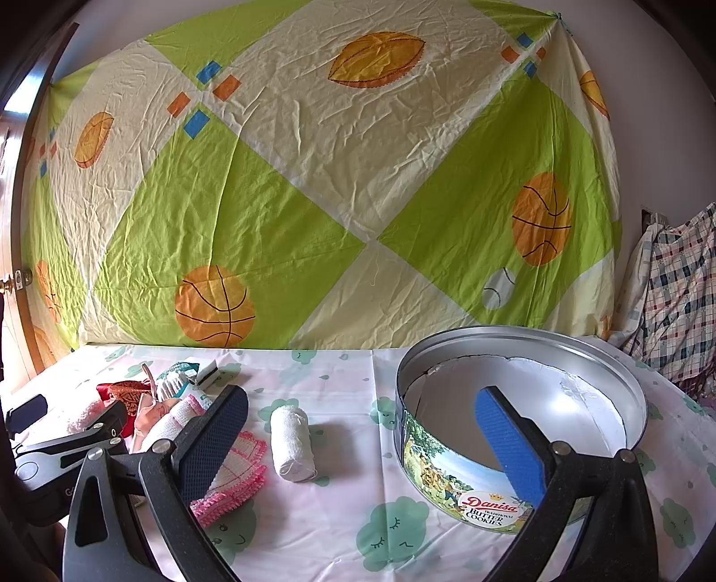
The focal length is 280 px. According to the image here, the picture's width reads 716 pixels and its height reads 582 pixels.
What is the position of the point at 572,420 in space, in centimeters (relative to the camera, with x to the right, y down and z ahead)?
(23.1, 12.3, 21.7)

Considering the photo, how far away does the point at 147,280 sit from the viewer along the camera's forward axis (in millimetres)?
359

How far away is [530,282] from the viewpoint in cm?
40.4

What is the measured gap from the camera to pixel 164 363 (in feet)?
1.241

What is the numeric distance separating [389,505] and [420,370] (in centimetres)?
17.6

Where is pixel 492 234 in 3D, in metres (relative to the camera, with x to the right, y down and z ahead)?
(0.207, -0.115, 0.387)

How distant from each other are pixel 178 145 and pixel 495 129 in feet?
1.595

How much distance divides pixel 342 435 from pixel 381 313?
21.8 cm

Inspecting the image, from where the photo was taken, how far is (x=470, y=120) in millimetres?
309

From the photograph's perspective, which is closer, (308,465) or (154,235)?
(308,465)

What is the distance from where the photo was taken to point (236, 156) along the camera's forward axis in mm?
313

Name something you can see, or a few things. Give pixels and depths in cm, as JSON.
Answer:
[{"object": "rolled white bandage", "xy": [291, 441], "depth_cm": 20.4}, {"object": "pink-edged cloth", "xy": [237, 475], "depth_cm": 17.9}, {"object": "cloud-print cover", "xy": [349, 372], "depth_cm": 37.2}, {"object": "open round cookie tin", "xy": [447, 457], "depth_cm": 14.6}]

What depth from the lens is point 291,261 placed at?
371 mm

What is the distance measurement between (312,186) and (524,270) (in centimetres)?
35.5

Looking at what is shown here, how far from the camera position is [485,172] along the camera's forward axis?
35.6 cm

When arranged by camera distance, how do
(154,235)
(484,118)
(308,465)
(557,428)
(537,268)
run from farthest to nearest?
(537,268), (154,235), (484,118), (557,428), (308,465)

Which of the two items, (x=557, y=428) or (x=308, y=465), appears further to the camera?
(x=557, y=428)

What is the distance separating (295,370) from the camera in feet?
1.243
